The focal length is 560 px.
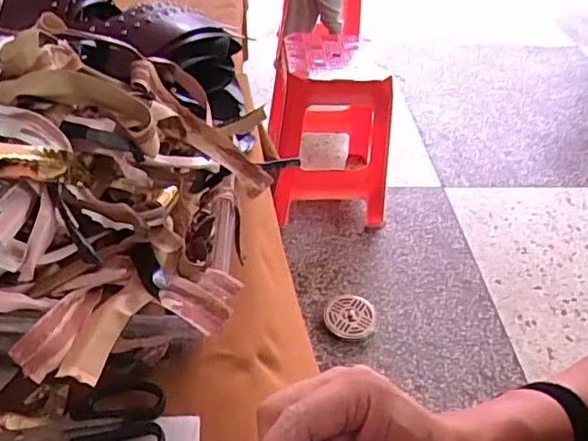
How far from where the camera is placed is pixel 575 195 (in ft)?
6.123

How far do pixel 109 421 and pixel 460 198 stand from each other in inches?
61.70

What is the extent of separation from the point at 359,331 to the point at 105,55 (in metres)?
1.023

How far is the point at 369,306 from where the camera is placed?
4.655 feet

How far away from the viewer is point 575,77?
248.3cm

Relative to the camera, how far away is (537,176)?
6.363 feet

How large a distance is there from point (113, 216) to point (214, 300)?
106 millimetres

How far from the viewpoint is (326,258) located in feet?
5.138

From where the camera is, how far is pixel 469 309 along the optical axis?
4.844 feet

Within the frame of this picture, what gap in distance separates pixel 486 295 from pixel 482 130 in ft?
2.784

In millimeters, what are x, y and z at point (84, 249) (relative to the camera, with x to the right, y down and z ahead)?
(-148, 21, 393)

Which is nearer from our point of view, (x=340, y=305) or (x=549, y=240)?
(x=340, y=305)

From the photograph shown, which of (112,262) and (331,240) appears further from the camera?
(331,240)

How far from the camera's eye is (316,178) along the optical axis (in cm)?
157.2

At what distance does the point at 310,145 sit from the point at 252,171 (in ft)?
4.702

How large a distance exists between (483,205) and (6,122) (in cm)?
162.9

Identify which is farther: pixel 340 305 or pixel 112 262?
pixel 340 305

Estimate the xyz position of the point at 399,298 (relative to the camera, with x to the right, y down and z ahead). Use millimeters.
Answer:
(282, 208, 1479)

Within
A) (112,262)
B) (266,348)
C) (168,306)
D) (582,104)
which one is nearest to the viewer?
(168,306)

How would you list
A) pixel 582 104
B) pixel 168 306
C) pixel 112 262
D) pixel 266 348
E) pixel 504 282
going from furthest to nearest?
pixel 582 104
pixel 504 282
pixel 266 348
pixel 112 262
pixel 168 306

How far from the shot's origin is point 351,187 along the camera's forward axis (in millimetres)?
1638

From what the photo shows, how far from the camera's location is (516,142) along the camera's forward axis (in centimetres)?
208.7

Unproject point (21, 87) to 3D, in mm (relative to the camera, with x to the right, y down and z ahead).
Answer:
(-201, -98, 409)
